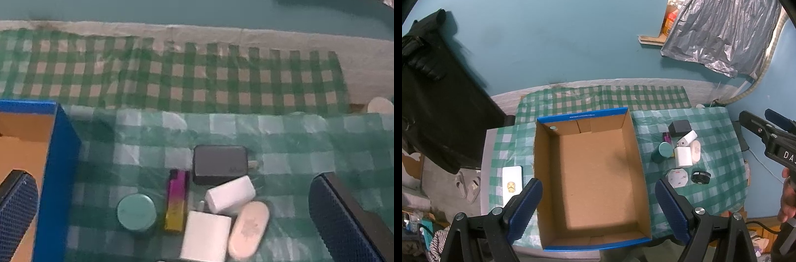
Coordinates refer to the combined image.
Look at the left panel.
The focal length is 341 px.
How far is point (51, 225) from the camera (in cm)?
32.6
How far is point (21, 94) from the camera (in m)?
0.908
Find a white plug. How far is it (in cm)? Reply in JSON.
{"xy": [231, 194], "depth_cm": 36.6}
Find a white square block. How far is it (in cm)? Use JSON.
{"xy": [205, 238], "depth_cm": 35.6}
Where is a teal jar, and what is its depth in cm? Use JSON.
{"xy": [136, 212], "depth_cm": 34.1}
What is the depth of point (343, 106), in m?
0.839
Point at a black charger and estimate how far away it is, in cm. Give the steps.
Position in the image: (219, 164)
Edge pixels: (192, 165), (248, 165)
Span in the image = 248 - 192 = 56 px
True span ≈ 6.8 cm
Depth = focal length * true span / span in the image = 341 * 6.8 / 56 = 41.4 cm
